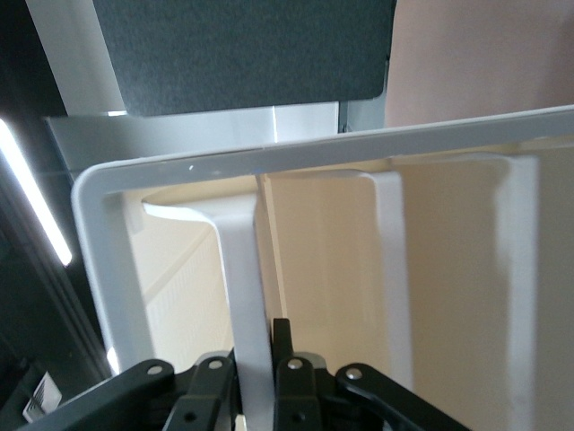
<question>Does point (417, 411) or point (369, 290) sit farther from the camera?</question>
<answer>Point (369, 290).</answer>
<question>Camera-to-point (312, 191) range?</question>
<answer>Roughly 209 millimetres.</answer>
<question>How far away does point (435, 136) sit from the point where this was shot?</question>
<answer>Roughly 152 millimetres.</answer>
